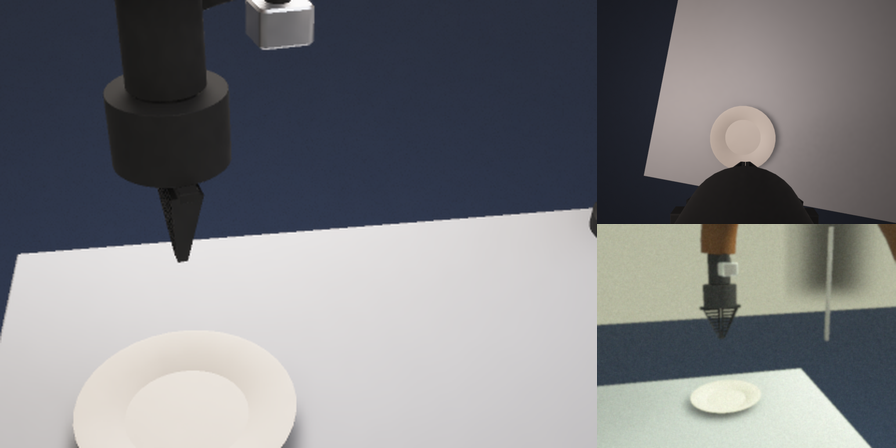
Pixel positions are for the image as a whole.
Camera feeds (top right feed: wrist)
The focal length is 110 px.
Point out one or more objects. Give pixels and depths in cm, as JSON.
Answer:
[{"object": "plate", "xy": [742, 136], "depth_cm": 28.7}]

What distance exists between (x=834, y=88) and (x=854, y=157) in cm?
19.6

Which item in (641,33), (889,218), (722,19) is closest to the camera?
(722,19)

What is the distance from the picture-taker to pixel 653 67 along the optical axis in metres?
0.952

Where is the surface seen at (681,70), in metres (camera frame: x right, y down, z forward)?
(-0.168, -0.107, 0.283)

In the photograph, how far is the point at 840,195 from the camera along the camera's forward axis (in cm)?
30.1

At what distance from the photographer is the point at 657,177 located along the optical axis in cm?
28.8

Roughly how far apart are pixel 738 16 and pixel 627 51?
123.1 centimetres

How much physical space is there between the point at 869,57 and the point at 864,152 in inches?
10.05

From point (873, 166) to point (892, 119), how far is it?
13.9cm

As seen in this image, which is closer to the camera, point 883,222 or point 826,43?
point 826,43

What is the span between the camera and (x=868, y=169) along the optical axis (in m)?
0.301

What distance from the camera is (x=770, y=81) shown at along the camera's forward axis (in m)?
0.289

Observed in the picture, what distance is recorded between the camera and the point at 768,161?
29.4cm

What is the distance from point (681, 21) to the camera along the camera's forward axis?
280mm

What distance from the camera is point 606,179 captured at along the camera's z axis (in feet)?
3.166

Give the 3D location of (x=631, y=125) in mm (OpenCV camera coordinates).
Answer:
(-1005, 122, 959)

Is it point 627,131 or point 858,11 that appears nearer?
point 858,11
